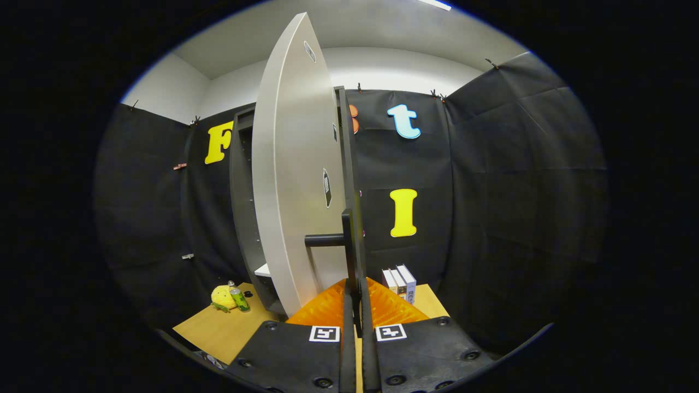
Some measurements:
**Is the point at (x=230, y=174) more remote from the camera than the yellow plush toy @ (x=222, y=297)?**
no

